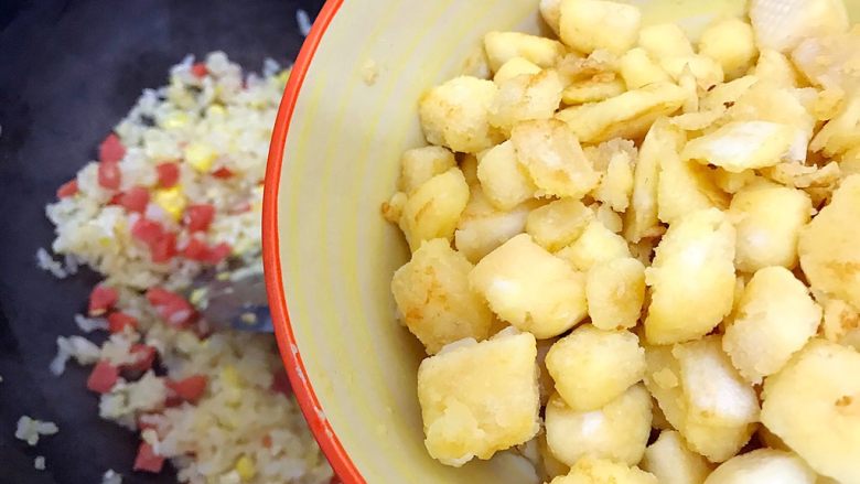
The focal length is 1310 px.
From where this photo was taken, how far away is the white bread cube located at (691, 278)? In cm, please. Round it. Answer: Maybe 22 centimetres.
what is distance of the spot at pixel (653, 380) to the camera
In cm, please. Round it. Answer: Depth: 23 centimetres.
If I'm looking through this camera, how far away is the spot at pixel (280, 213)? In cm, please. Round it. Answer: The depth is 24 centimetres.
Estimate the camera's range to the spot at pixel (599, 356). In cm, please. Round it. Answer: That's 23 centimetres.
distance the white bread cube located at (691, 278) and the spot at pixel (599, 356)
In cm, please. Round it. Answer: ~2 centimetres
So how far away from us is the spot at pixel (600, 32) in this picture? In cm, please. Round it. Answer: It's about 26 centimetres away.
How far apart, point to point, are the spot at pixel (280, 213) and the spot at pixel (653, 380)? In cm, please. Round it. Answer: The distance is about 7 centimetres.
